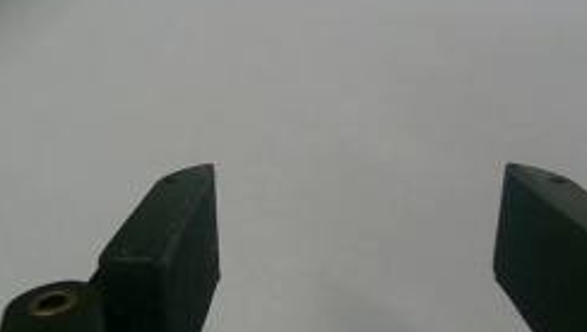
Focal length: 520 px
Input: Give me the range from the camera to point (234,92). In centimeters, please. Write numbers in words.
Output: twenty-four centimetres
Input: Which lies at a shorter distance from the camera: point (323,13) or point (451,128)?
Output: point (451,128)
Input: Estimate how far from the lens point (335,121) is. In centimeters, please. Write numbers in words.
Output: twenty-two centimetres
